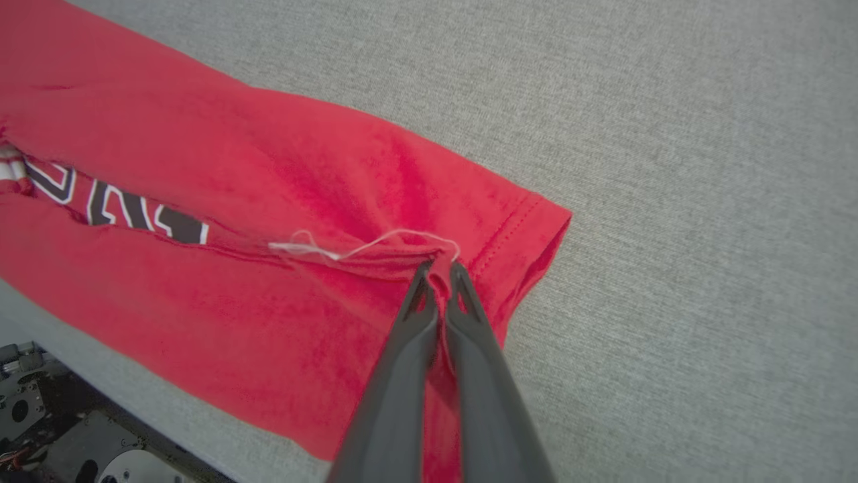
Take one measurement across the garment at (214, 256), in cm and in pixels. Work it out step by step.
Real size ≈ 13.2 cm
Endpoints: (157, 373), (294, 95)
Apparent size = √((294 − 157)² + (373 − 95)²) = 310 px
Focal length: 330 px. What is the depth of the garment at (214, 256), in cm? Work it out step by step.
Distance from the camera = focal length × real size ÷ apparent size = 330 × 13.2 ÷ 310 = 14.1 cm
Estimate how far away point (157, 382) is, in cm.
14.2
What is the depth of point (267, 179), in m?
0.136
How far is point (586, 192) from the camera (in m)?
0.133
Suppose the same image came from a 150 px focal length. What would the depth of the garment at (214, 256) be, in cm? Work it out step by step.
Distance from the camera = focal length × real size ÷ apparent size = 150 × 13.2 ÷ 310 = 6.4 cm
